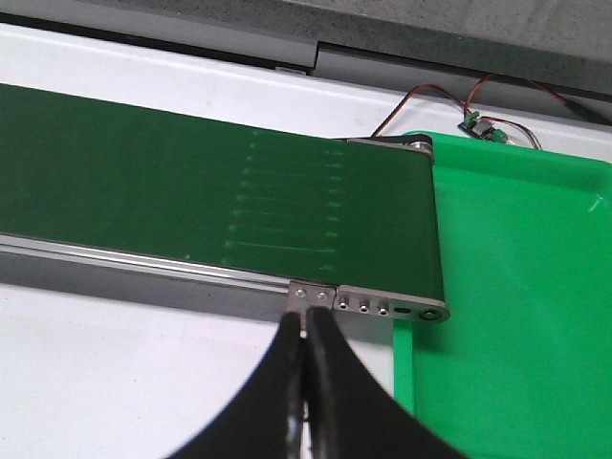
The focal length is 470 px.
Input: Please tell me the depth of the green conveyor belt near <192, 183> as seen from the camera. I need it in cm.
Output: about 36.4cm
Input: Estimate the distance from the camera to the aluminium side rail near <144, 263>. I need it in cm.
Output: about 32.3cm
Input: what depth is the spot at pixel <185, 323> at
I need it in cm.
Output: about 36.5cm
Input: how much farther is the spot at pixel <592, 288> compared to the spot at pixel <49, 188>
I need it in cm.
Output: about 8.5cm
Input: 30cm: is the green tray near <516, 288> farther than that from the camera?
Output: yes
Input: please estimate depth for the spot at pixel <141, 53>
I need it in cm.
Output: about 56.6cm
